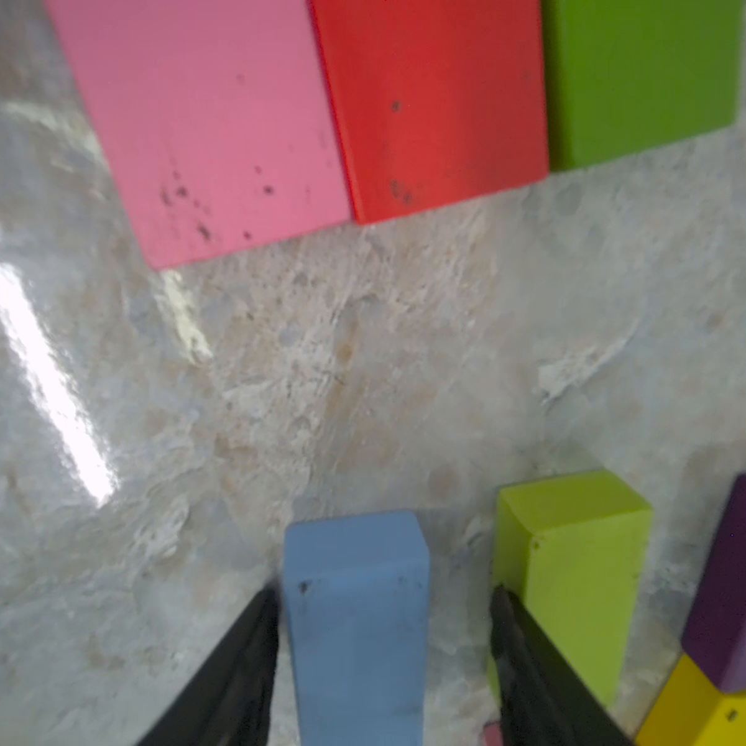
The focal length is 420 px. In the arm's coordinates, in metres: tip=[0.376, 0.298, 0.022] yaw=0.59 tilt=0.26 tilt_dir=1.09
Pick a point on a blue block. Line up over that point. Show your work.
Blue block: at (355, 612)
Spot straight below the gripper: (393, 611)
Gap right in the picture ≈ -0.010 m
Gap up in the picture ≈ 0.014 m
Picture right, in the arm's axes = (cos(yaw), sin(yaw)) = (cos(0.59), sin(0.59)) = (0.831, 0.556)
Picture up, in the arm's axes = (-sin(yaw), cos(yaw)) = (-0.556, 0.831)
Move = gap right × picture right + gap up × picture up = -0.010 × (0.831, 0.556) + 0.014 × (-0.556, 0.831) = (-0.016, 0.006) m
Target = tip + move = (0.376, 0.298) + (-0.016, 0.006) = (0.360, 0.304) m
Length of the move = √((-0.016)² + 0.006²) = 0.017 m
Lined up to begin with (within 0.02 m)? 0.017 < 0.02, so yes
